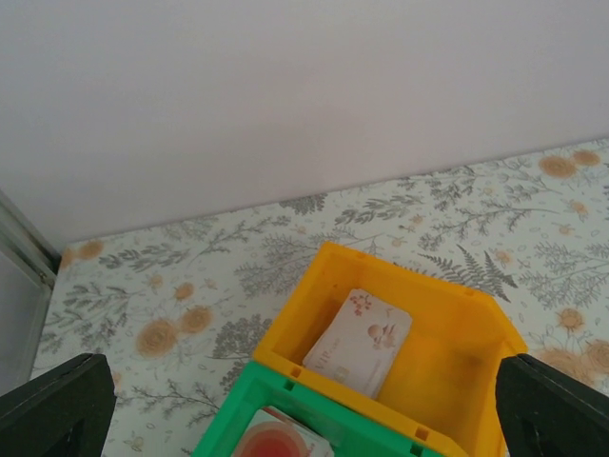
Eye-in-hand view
What's the left-right and up-down distance between where the gripper is pointing and the orange tray at (434,402)? (Unit: centimetres) Tell me briefly. -> Move 10.8 cm to the right and 19.9 cm down.
What's the forward offset of the orange tray at (434,402) from the fingertips along the tool axis? (Unit: centimetres) Tell me briefly. -> 17.3 cm ahead.
What is the current distance between the fingertips and the green tray at (359,437)? (Unit: centimetres) Tell me briefly. -> Approximately 20.1 cm.
